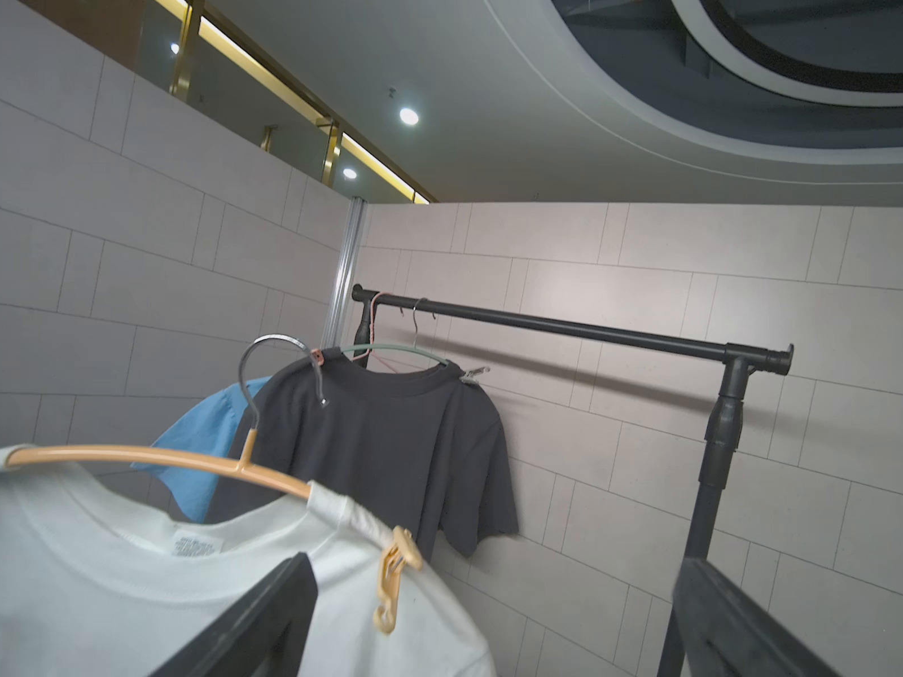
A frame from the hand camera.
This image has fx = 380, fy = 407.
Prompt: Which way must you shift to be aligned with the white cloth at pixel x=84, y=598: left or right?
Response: left

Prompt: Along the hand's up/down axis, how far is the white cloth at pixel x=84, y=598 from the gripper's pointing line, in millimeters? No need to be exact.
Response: down: 136 mm

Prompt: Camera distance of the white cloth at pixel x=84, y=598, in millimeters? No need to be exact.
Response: 230 mm

